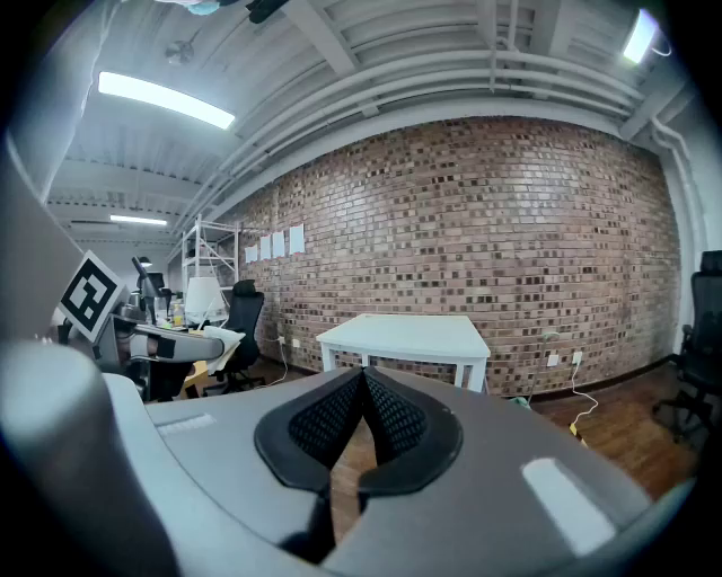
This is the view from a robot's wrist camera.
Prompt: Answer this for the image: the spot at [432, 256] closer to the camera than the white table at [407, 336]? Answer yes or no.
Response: No.

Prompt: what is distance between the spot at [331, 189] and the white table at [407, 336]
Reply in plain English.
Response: The direct distance between the spot at [331, 189] and the white table at [407, 336] works out to 1.474 m.

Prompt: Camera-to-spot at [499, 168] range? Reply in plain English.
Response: The distance between the camera and the spot at [499, 168] comes out to 0.917 m.

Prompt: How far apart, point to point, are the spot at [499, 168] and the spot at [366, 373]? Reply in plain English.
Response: The estimated distance from the spot at [366, 373] to the spot at [499, 168] is 1.596 m.

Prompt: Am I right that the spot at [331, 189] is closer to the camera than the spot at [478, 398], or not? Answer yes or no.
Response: No.

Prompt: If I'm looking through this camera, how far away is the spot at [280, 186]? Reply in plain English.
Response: The spot at [280, 186] is at a depth of 1.816 m.

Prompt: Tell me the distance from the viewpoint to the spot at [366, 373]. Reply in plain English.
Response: The estimated depth of the spot at [366, 373] from the camera is 0.099 m.

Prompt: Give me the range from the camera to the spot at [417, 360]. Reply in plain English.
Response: Measured from the camera, the spot at [417, 360] is 0.655 m away.

